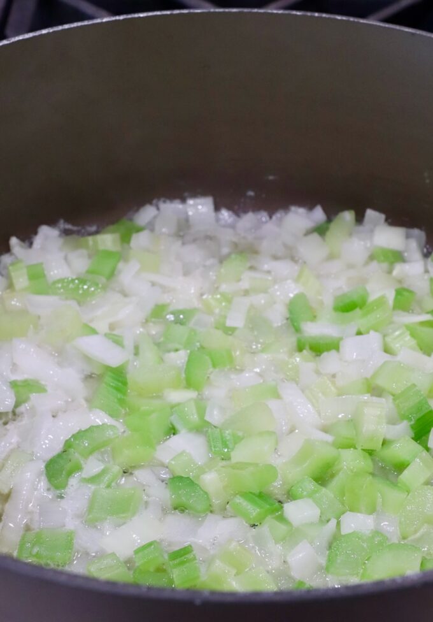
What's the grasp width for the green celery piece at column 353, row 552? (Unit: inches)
0.4in.

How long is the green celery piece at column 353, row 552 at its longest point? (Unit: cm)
1.7cm.

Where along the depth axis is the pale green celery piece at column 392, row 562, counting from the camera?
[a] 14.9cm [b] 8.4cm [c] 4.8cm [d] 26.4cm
[d] 26.4cm

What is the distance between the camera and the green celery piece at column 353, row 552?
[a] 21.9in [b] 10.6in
[b] 10.6in

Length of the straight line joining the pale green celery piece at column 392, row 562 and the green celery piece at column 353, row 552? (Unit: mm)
11mm.

